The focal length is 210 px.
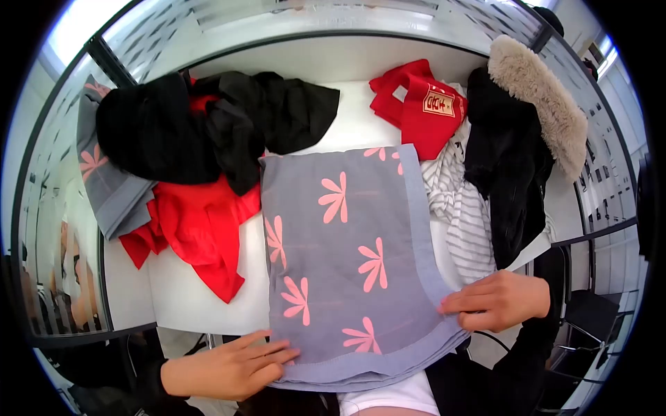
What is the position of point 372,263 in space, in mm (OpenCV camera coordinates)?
(71, 91, 324)

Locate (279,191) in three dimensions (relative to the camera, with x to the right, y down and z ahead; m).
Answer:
(-0.076, -0.023, 0.329)

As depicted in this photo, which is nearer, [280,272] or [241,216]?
[280,272]

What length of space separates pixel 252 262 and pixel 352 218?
0.586 feet

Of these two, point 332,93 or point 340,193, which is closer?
point 340,193

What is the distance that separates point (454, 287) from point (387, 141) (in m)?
0.299

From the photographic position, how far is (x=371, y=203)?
336 mm

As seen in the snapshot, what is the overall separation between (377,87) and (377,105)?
0.046 meters

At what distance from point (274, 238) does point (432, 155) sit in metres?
0.308

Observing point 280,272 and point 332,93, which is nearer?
point 280,272

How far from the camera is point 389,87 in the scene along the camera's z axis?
38.4 cm

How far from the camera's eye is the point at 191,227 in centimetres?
30.7

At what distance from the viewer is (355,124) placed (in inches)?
15.71

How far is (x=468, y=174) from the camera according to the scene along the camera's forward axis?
0.335 m

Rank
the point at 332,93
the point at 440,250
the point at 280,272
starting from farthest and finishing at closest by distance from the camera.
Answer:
1. the point at 332,93
2. the point at 440,250
3. the point at 280,272

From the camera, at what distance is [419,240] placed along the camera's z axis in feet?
1.089

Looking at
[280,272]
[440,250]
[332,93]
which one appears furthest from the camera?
[332,93]

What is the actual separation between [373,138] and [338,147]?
7.0cm

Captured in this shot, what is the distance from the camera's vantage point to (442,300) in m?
0.225

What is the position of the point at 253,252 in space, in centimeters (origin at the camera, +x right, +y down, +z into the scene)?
(-12.2, 7.6, 33.2)

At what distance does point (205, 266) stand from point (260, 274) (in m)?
0.102

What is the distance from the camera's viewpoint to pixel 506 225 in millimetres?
263

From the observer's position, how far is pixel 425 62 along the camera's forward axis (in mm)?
361
